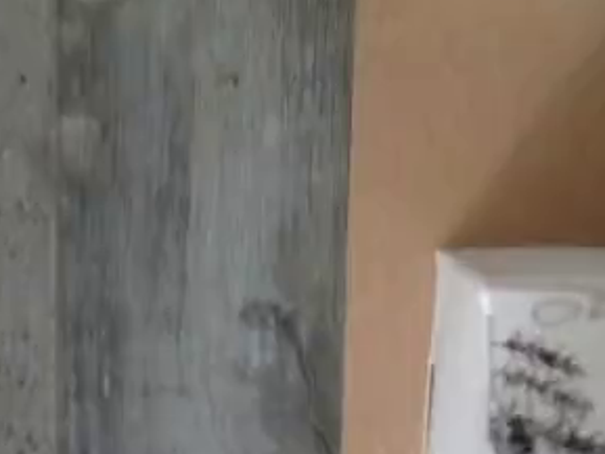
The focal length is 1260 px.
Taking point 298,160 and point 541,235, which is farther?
point 298,160

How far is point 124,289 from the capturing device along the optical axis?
404 mm

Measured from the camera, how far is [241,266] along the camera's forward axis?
1.321 ft

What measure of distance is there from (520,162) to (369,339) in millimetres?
61

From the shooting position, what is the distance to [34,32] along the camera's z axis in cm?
40.2

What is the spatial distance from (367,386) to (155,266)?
0.328ft

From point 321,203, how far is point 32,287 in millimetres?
93

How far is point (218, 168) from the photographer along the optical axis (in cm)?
40.2

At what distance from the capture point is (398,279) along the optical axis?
0.33 meters

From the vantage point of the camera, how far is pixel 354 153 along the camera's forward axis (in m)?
0.33

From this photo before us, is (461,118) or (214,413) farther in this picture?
(214,413)

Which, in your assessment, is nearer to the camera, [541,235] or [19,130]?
[541,235]

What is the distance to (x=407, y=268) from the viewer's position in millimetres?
329

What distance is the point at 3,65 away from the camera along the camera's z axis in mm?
403

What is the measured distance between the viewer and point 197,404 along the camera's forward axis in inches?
15.92

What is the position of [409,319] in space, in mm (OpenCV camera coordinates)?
(28, 24, 329)

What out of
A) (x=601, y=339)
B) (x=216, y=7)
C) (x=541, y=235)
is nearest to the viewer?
(x=601, y=339)

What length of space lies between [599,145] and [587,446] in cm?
19.3

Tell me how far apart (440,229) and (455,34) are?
0.05 metres

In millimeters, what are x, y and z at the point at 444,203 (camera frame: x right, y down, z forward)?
(37, -6, 328)

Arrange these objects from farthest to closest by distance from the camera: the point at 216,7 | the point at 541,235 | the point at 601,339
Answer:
1. the point at 216,7
2. the point at 541,235
3. the point at 601,339

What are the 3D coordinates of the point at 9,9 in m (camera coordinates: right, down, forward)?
(-0.089, -0.067, 0.402)
